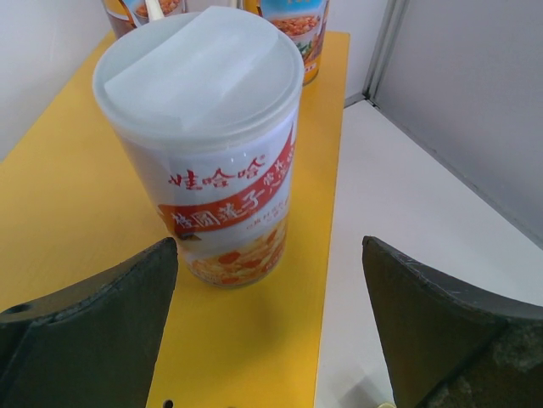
Looking at this photo, what's the depth of the yellow counter at (51, 195) in cm? Leave out the unit. 22
Is pixel (482, 114) less than 90 centimeters out from the lens? yes
What's the depth to pixel (485, 269) in cm? Leave out the unit. 57
Which is further into the scene, pixel (421, 235) or pixel (186, 83)? pixel (421, 235)
